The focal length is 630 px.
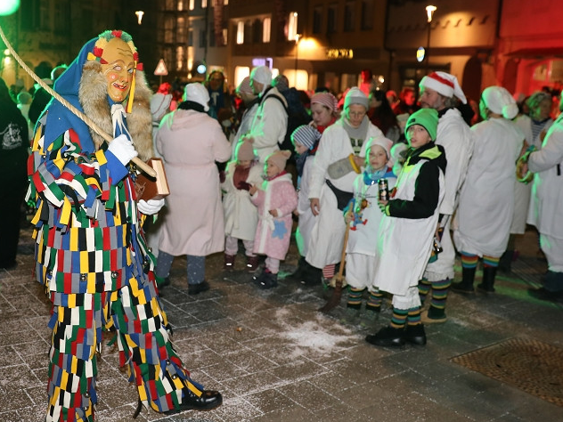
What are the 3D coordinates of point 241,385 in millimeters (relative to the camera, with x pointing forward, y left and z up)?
(4550, 293, -1255)

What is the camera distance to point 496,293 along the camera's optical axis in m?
7.24

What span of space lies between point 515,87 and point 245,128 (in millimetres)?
15215

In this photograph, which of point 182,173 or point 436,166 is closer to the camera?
point 436,166

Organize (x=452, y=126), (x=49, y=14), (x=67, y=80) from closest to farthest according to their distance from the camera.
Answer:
1. (x=67, y=80)
2. (x=452, y=126)
3. (x=49, y=14)

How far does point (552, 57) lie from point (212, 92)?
10.0 m

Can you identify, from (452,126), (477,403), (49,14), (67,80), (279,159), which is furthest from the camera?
(49,14)

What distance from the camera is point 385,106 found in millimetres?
8123

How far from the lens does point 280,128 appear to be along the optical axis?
22.8 feet

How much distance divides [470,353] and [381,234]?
48.5 inches

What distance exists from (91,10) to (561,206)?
34.8 meters

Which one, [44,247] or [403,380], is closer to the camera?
[44,247]

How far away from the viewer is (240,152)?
23.0ft

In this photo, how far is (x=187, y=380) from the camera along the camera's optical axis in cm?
410

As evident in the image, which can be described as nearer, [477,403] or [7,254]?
[477,403]

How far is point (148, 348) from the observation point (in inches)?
149

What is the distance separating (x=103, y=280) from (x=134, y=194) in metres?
0.53

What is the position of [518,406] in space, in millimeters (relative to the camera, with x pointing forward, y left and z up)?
(4608, -1614, -1342)

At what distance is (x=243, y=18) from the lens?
1634 inches

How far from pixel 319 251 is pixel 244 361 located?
1.83 m

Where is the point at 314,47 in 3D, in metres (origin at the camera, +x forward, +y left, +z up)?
(33.68, -1.73, 8.75)

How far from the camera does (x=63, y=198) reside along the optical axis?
3190 mm

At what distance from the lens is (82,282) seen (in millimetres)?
3412
